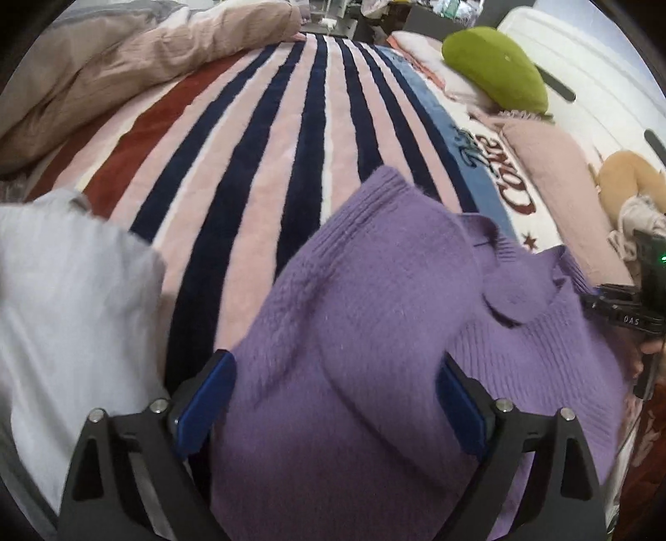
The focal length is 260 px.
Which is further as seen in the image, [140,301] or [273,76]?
[273,76]

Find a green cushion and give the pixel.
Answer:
(495, 67)

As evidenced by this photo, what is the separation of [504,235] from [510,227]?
83mm

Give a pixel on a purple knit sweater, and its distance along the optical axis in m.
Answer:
(375,316), 0.119 m

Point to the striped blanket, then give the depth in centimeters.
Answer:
(258, 137), 25.2 centimeters

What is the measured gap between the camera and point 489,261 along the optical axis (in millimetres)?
224

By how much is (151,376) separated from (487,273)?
10.59 inches

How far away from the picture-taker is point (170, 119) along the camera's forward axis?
9.50 inches

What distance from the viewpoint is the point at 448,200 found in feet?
0.90

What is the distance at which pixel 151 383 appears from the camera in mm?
86

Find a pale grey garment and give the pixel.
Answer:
(71, 300)

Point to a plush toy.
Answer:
(629, 175)

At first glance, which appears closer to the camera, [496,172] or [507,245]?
[507,245]

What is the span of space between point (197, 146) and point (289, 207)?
144mm

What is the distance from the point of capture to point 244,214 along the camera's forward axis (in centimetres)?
19.8

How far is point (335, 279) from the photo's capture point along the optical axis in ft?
0.42

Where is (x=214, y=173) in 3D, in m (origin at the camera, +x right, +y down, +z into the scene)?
(-0.115, -0.105, 0.213)

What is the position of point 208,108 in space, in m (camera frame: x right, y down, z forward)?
(-0.176, -0.245, 0.266)

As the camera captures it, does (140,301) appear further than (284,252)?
No

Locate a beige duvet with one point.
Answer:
(125, 67)

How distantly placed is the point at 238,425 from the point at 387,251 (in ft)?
0.40

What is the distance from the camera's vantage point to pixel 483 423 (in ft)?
0.20

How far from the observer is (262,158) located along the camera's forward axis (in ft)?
0.77
